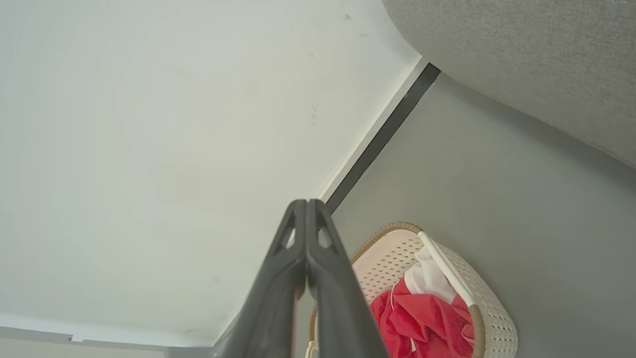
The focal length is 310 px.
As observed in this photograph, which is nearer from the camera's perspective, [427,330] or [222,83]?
[427,330]

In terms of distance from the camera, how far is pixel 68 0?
1.559 feet

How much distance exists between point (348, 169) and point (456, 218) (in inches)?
11.54

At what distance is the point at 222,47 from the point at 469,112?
0.474 m

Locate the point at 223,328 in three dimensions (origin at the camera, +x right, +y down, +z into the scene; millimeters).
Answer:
(-318, 502, 989)

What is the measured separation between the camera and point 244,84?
60.3cm

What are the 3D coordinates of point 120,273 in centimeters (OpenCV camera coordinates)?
(-52.2, 24.9, 78.2)

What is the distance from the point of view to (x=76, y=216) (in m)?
0.671

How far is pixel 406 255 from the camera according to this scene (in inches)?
18.89

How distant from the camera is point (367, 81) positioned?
0.653 metres

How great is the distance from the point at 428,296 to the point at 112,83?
0.645 metres

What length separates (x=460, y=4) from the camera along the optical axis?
26.9 centimetres

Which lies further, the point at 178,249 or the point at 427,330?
the point at 178,249

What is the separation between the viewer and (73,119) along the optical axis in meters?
0.566

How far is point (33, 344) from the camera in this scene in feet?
2.444

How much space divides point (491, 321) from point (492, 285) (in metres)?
0.118

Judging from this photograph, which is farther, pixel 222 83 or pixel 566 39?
pixel 222 83

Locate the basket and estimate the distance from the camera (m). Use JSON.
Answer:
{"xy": [494, 321], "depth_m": 0.346}
